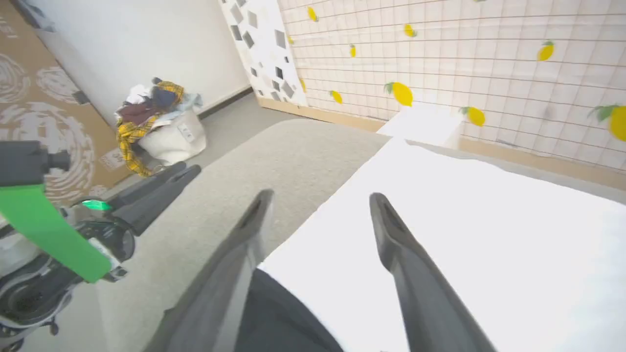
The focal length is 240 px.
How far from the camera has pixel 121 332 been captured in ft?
0.826

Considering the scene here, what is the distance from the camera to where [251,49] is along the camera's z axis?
1402 mm

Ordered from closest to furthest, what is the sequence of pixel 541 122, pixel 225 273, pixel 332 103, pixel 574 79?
pixel 225 273 < pixel 574 79 < pixel 541 122 < pixel 332 103

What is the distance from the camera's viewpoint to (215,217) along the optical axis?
358mm

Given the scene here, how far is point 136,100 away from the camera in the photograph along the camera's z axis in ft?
4.091

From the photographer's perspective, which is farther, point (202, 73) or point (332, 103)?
point (202, 73)

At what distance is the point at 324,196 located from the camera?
13.11 inches

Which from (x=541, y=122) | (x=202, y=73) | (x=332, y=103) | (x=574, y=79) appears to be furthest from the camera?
(x=202, y=73)

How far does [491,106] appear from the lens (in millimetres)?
710

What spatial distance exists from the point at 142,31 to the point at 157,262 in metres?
1.742

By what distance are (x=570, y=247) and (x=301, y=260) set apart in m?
0.250

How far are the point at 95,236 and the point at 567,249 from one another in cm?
39.4

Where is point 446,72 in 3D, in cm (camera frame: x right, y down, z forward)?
(42.1, -32.6, 74.9)

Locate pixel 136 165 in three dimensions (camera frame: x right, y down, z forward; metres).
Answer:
(-0.995, -0.056, 1.327)

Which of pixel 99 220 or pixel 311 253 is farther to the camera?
pixel 311 253

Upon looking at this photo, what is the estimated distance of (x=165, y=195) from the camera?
22.2cm

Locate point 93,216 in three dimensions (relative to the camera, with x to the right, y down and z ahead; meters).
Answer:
(-0.179, 0.034, 0.189)

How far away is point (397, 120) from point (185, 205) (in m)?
0.757

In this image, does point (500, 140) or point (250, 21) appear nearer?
point (500, 140)

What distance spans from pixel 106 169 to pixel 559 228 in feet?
6.082

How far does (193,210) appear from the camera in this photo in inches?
15.26

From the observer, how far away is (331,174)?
368 mm

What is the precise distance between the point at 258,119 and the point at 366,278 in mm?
1514
